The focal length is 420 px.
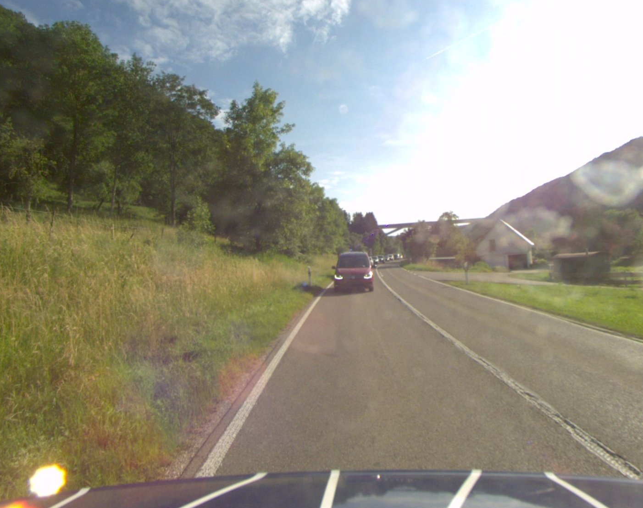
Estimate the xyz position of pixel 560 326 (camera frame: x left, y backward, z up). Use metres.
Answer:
(-5.15, -8.75, -1.57)

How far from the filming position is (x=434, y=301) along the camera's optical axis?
14068 millimetres

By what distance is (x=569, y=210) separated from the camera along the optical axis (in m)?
68.6

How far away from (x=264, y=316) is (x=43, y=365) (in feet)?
19.8

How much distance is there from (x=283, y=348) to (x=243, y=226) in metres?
22.5

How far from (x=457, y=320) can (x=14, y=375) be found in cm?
853

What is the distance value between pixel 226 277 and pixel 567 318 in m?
11.4

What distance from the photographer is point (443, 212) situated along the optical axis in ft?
198

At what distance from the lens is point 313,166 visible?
3226 centimetres

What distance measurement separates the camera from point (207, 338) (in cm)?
892

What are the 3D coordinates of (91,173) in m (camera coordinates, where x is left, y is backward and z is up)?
(25.66, -48.16, 8.99)

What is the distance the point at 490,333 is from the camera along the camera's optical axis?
831cm

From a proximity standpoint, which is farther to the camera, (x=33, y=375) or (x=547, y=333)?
(x=547, y=333)

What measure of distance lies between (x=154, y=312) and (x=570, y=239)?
71.0 meters

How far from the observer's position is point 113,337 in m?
7.26

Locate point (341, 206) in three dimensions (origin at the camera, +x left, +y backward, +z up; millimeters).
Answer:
(-3414, -65967, 7479)

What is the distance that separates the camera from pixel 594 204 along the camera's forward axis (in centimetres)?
6386

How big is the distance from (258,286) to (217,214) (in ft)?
45.9

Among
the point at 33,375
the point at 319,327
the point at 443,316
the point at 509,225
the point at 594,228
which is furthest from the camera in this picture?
the point at 509,225

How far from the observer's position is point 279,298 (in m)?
15.1

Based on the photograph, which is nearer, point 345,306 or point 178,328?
point 178,328

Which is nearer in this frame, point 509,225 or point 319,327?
point 319,327

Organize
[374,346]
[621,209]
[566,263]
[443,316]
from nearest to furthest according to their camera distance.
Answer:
[374,346] → [443,316] → [566,263] → [621,209]
